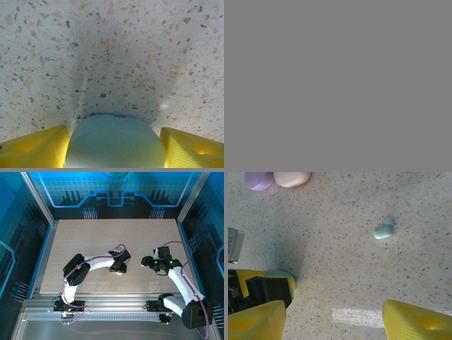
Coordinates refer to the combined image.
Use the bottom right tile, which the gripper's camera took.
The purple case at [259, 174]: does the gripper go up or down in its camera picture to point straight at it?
up
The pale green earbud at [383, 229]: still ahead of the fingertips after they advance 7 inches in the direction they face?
no
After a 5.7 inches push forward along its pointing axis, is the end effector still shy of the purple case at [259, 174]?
yes
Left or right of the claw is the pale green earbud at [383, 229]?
right
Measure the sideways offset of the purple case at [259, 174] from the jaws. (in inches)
left 4.8 inches
